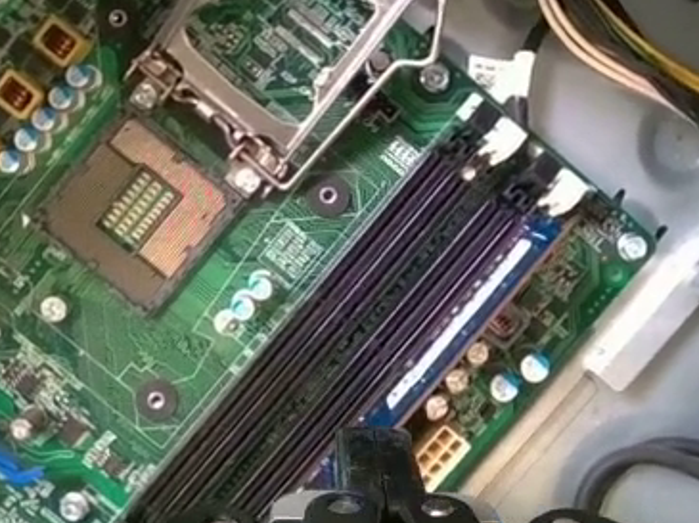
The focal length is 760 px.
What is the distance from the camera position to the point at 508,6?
214 millimetres

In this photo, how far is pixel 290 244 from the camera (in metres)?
0.210

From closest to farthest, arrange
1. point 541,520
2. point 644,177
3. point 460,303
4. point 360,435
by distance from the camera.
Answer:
point 541,520, point 360,435, point 460,303, point 644,177

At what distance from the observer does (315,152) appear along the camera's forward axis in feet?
0.649

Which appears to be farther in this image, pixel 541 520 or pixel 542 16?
pixel 542 16

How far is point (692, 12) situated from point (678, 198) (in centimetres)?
5.4

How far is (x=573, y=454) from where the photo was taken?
9.36 inches

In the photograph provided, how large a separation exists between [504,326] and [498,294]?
0.028m

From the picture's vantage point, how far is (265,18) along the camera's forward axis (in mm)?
202

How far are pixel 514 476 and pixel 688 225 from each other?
0.300ft

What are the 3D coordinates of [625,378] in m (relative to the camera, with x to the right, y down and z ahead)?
(0.080, 0.034, 0.224)

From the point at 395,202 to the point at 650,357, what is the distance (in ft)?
0.292

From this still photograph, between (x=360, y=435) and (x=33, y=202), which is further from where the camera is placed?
(x=33, y=202)

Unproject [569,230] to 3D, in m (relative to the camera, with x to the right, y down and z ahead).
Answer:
(0.061, -0.009, 0.213)

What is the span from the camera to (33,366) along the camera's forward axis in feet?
0.693

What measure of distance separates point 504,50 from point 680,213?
0.071 meters

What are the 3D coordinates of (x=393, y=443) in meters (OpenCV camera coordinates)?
(0.009, 0.036, 0.153)

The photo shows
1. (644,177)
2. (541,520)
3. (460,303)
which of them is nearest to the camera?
(541,520)

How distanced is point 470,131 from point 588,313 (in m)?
0.064

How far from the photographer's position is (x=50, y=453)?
0.214 metres

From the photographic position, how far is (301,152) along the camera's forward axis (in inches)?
8.13

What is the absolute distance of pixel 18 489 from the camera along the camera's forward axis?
0.215 m

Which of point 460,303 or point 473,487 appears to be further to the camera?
point 473,487
